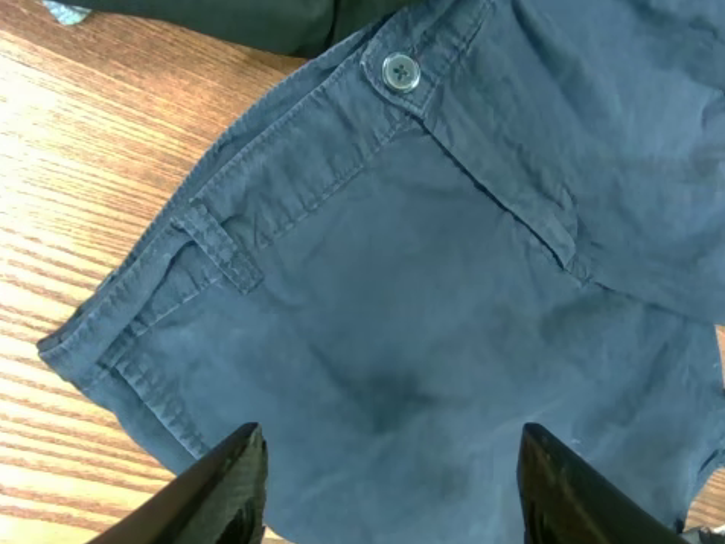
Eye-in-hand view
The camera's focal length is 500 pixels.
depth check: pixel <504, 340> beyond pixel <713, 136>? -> No
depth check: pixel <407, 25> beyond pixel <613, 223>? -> No
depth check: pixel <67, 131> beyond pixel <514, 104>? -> No
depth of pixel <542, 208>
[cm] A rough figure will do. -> 27
